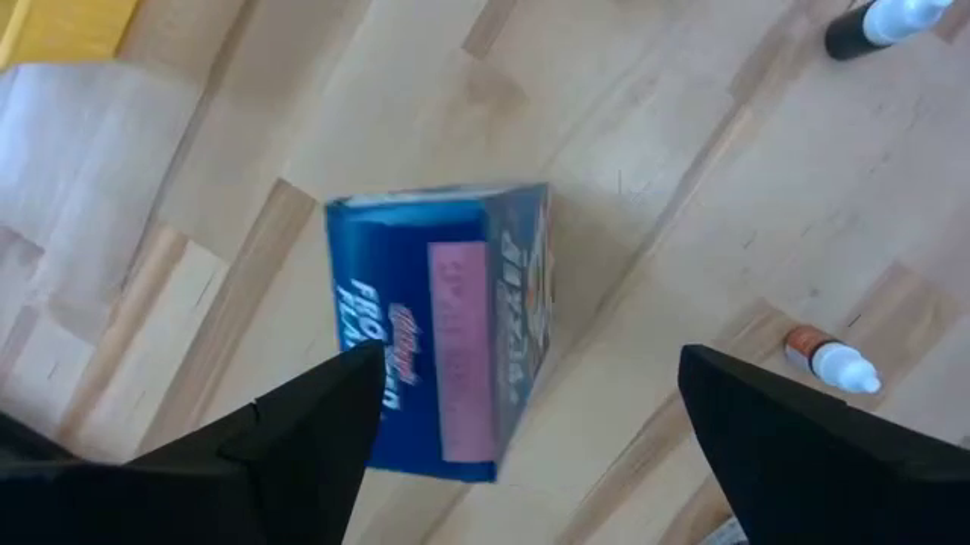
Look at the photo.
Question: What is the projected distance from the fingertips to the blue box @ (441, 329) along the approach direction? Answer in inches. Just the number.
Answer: 0.4

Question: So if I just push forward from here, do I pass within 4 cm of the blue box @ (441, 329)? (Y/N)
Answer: Y

